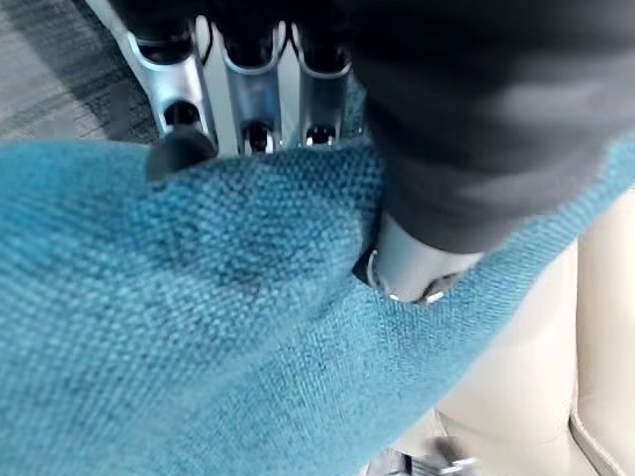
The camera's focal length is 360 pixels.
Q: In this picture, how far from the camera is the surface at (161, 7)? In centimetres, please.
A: It's about 7.5 centimetres away.
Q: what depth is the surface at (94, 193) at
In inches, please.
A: It's roughly 2.9 inches from the lens.
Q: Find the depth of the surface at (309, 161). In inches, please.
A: Depth: 3.3 inches.
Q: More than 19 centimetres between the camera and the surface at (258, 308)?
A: no
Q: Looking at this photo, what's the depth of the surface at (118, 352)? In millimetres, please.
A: Maybe 76 millimetres.
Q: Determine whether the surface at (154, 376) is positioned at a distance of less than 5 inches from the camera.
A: yes
